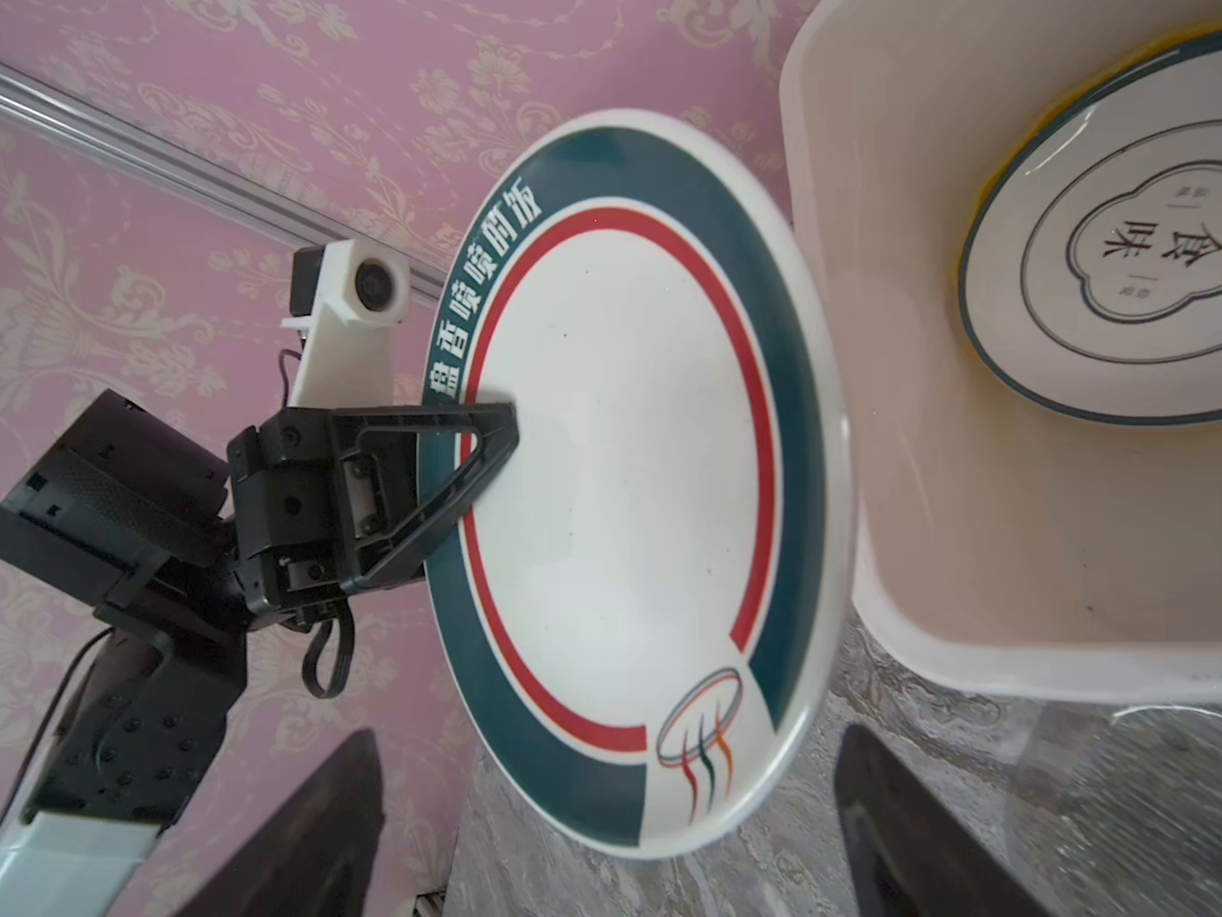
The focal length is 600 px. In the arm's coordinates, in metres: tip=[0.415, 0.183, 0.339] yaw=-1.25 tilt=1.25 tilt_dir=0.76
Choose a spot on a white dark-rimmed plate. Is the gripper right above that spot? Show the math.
White dark-rimmed plate: at (1182, 218)
Spot straight below the gripper: (757, 772)
Gap right in the picture ≈ 0.108 m
Gap up in the picture ≈ 0.220 m
Picture right, in the arm's axes = (cos(yaw), sin(yaw)) = (cos(-1.25), sin(-1.25)) = (0.315, -0.949)
Picture up, in the arm's axes = (-sin(yaw), cos(yaw)) = (0.949, 0.315)
Move = gap right · picture right + gap up · picture up = 0.108 · (0.315, -0.949) + 0.220 · (0.949, 0.315) = (0.243, -0.033) m
Target = tip + move = (0.415, 0.183) + (0.243, -0.033) = (0.658, 0.150) m
Length of the move = √(0.243² + (-0.033)²) = 0.245 m
Lined up (within 0.02 m)? 0.245 ≥ 0.02, so no
